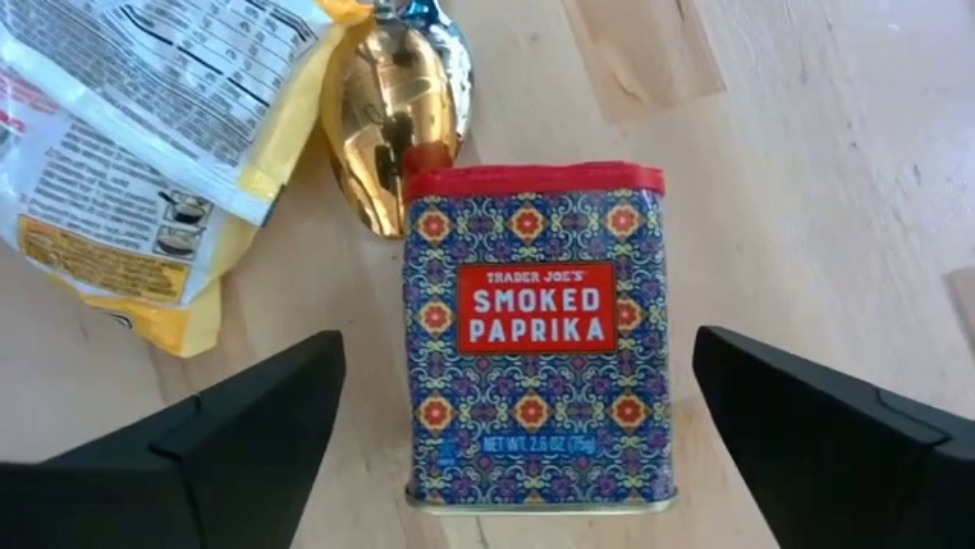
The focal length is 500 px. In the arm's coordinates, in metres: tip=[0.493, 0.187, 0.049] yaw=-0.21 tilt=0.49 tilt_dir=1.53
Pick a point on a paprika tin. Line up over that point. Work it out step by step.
Paprika tin: at (532, 336)
Going straight down, the gripper lands at: (534, 355)
Error right in the image ~ -0.001 m
Error up in the image ~ 0.004 m
Image right, in the arm's axes = (cos(yaw), sin(yaw)) = (cos(-0.21), sin(-0.21)) = (0.978, -0.208)
Image up, in the arm's axes = (-sin(yaw), cos(yaw)) = (0.208, 0.978)
Move = error right * image right + error up * image up = -0.001 * (0.978, -0.208) + 0.004 * (0.208, 0.978) = (0.000, 0.004) m
New position = tip + move = (0.493, 0.187) + (0.000, 0.004) = (0.493, 0.191) m
Distance to move = sqrt(0.000**2 + 0.004**2) = 0.004 m
Lined up to begin with (within 0.02 m)? 0.004 < 0.02, so yes
